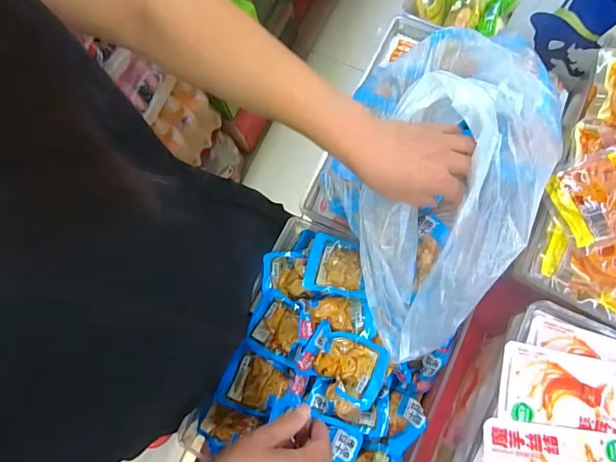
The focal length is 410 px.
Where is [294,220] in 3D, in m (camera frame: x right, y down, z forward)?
(-0.016, -0.013, 0.527)

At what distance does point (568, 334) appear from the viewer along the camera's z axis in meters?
0.369

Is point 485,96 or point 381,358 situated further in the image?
point 381,358

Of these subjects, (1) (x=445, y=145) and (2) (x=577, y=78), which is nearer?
(1) (x=445, y=145)

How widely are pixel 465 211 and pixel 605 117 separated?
187 millimetres

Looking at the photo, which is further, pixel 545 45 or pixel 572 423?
pixel 545 45

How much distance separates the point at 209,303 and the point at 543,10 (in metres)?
0.492

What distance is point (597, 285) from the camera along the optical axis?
1.198ft

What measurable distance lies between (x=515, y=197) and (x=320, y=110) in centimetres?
19.6

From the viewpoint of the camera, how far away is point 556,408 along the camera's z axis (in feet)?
1.109

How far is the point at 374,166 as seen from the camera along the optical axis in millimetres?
360

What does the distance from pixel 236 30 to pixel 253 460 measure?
1.116ft

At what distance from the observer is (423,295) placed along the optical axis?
0.396 metres

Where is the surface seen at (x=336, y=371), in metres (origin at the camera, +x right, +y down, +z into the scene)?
(0.033, 0.155, 0.452)

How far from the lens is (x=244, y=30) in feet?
1.097

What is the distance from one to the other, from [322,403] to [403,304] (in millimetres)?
143

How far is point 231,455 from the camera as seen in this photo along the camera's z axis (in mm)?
339

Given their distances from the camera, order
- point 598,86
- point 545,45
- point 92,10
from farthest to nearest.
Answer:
point 545,45
point 598,86
point 92,10

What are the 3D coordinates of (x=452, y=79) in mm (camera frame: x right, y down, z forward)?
(138, -144, 381)

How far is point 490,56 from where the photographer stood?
0.367 m

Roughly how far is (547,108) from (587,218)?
0.122 m

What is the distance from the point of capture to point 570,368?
1.146ft

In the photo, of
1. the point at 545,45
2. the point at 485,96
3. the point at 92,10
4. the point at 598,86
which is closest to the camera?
the point at 92,10
